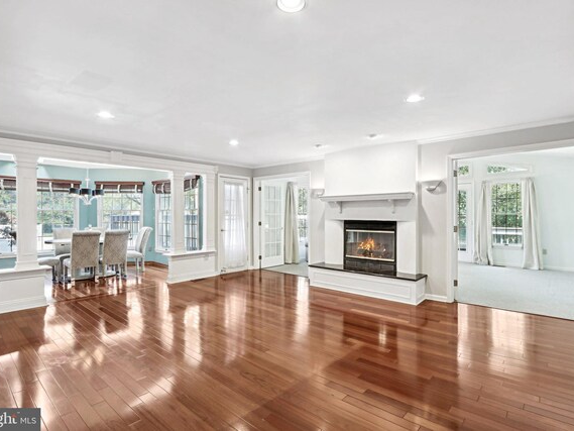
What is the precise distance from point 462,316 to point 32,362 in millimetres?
4668

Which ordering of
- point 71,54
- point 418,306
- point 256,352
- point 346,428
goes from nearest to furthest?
1. point 346,428
2. point 71,54
3. point 256,352
4. point 418,306

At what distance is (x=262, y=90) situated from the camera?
2982 mm

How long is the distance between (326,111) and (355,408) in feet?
9.42

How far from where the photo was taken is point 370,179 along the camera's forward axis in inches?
210

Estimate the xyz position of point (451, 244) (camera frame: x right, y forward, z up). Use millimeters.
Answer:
(2435, 4620, -432)

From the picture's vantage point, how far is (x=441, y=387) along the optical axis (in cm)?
238

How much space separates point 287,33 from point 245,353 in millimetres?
2686

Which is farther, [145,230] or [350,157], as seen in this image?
[145,230]

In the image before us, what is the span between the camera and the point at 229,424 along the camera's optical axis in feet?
6.54

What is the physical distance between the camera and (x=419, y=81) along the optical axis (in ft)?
8.95

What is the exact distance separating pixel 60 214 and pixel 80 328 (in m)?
5.81

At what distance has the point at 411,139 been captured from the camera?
485cm

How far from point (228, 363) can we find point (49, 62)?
9.26ft

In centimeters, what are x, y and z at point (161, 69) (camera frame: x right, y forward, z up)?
(-100, 257, 118)

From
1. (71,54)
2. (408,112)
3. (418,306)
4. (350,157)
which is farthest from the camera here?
(350,157)

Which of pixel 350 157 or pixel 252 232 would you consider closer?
pixel 350 157

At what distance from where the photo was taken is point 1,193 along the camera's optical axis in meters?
7.21

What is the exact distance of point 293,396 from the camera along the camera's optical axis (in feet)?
7.54

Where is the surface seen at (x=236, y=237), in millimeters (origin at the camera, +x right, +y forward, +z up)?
(-1143, 7242, -506)

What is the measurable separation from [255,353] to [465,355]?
6.43ft

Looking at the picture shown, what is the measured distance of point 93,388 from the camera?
2.42 meters

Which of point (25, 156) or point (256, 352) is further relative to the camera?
point (25, 156)
